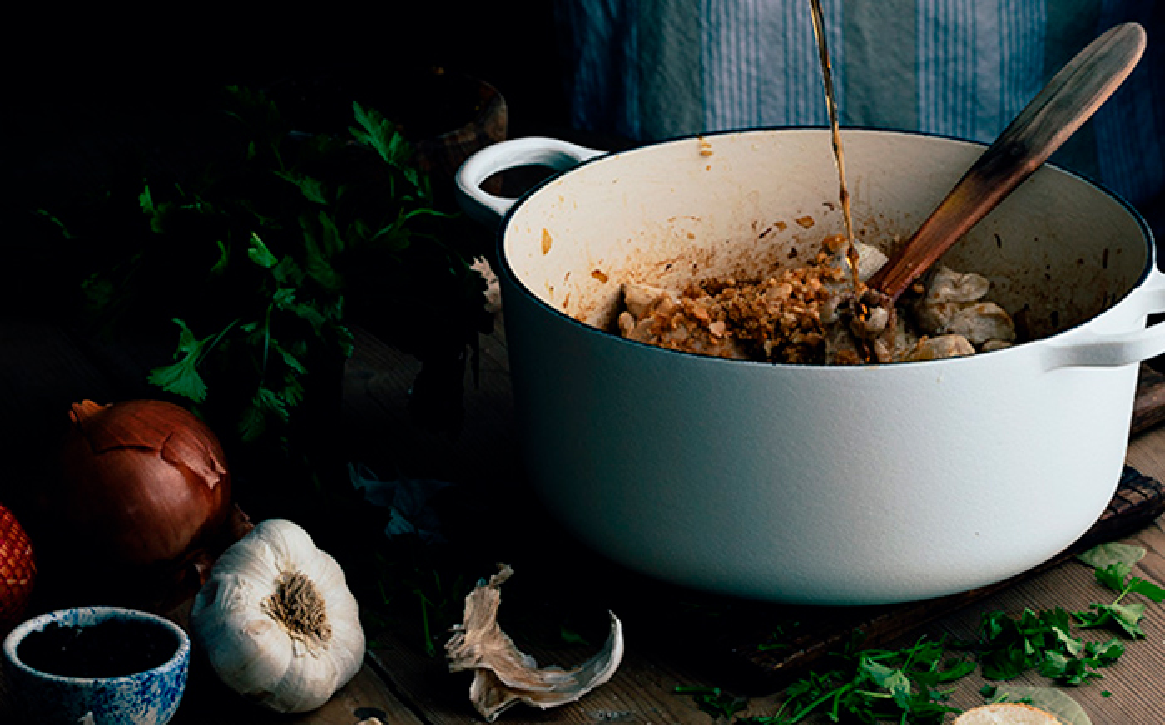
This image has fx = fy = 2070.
From the camera, how far is the pot handle at column 505, row 162? Approximately 0.87 metres
Please tell me the depth of the wooden spoon at column 1019, row 153 as seen from the camera. Approximately 0.84 metres
Pixel column 816, row 604 is how far from the camera? Approximately 0.75 metres
What is the true 3D distance from pixel column 724, row 478 to the pot handle at column 505, row 162? Approximately 0.21 metres
If I drew a straight line from pixel column 816, row 604 to the wooden spoon at column 1019, row 153, how long would it be? Approximately 0.21 metres
What is the depth value of pixel column 724, row 478? Approximately 0.72 metres
